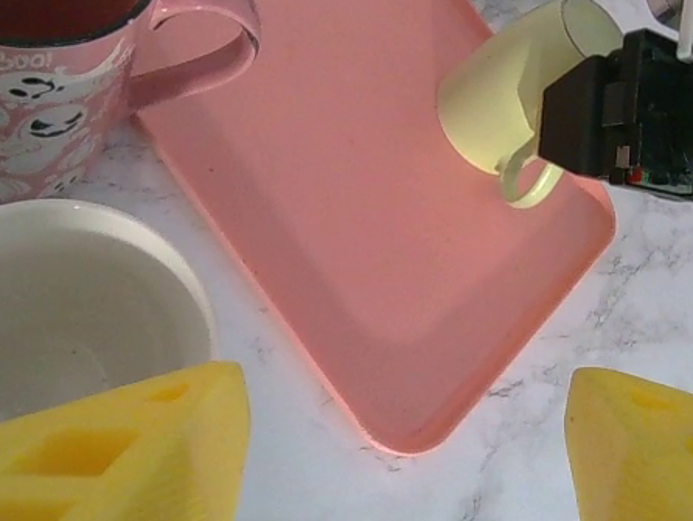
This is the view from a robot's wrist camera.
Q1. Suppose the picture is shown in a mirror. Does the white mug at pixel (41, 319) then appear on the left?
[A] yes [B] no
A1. [B] no

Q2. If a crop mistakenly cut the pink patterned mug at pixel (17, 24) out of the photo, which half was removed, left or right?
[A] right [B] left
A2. [B] left

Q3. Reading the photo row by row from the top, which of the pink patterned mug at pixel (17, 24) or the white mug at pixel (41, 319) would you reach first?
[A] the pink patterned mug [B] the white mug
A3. [A] the pink patterned mug

